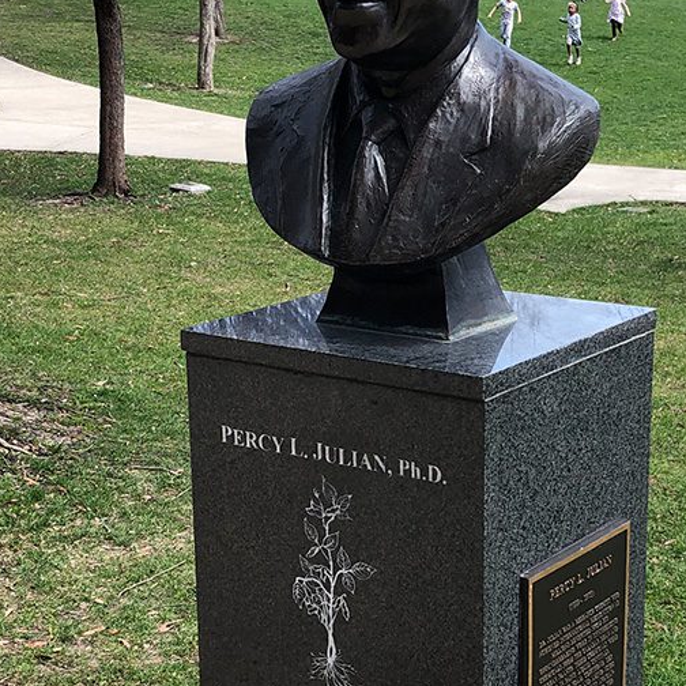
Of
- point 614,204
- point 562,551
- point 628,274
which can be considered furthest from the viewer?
point 614,204

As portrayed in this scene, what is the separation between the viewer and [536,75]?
12.6 feet

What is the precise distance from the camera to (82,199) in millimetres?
12809

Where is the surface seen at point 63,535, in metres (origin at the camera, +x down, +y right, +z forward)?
(0.80, -1.16, 6.02)

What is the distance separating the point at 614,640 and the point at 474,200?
1313 mm

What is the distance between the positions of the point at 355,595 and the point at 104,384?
4.18 meters

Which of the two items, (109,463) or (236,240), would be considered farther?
(236,240)

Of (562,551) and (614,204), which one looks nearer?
(562,551)

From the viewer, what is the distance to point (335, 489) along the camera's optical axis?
3.68 metres

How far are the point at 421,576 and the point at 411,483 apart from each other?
242 mm

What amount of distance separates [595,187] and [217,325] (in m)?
11.2

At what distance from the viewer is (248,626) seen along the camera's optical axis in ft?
13.0

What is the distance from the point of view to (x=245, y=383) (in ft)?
12.4

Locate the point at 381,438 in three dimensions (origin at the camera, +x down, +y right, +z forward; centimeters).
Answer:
(24, 10, 357)

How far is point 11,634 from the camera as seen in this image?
208 inches

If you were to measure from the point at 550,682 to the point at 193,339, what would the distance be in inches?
51.8

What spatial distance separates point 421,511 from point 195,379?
0.76 meters

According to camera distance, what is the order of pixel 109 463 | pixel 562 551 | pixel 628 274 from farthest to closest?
pixel 628 274, pixel 109 463, pixel 562 551

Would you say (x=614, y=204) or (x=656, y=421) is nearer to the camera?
(x=656, y=421)

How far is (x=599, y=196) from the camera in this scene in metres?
13.9

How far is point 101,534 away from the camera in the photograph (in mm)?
6037

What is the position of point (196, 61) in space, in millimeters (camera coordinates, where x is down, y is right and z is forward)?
(-4850, -2526, 24508)

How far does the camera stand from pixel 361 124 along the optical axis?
3.83 meters
